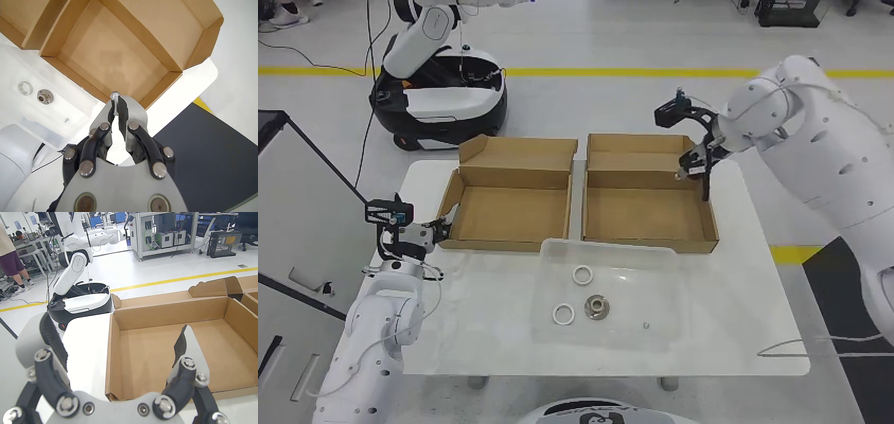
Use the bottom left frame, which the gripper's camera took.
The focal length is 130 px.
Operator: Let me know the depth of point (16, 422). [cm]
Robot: Around 5.3 cm.
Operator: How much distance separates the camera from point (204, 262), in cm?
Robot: 250.3 cm.
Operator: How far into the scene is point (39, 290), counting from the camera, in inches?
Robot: Depth: 95.1 in.
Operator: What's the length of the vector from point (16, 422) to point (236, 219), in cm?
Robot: Roughly 407.3 cm in a straight line.
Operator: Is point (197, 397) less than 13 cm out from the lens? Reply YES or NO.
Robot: YES
